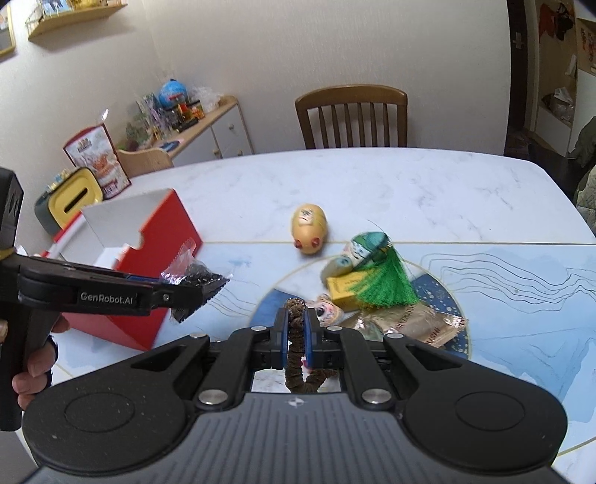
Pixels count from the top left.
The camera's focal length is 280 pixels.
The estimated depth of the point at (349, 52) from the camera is 91.2 cm.
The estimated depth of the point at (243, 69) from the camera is 103.8 cm.
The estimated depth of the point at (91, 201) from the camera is 63.3 cm.
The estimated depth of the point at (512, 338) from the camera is 22.0 cm.
